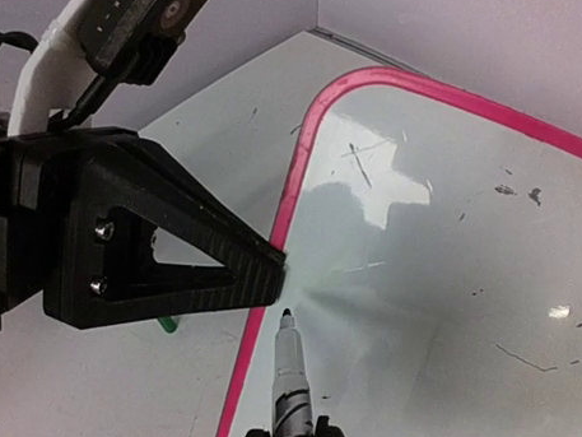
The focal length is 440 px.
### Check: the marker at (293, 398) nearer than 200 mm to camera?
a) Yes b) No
a) Yes

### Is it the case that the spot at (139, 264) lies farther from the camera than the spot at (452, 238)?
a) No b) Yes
b) Yes

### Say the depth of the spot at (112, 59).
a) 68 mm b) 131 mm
b) 131 mm

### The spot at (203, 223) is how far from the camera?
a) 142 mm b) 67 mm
a) 142 mm

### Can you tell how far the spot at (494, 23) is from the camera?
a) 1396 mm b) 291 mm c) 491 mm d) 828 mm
c) 491 mm

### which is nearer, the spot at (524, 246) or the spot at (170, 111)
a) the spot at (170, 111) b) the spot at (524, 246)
b) the spot at (524, 246)

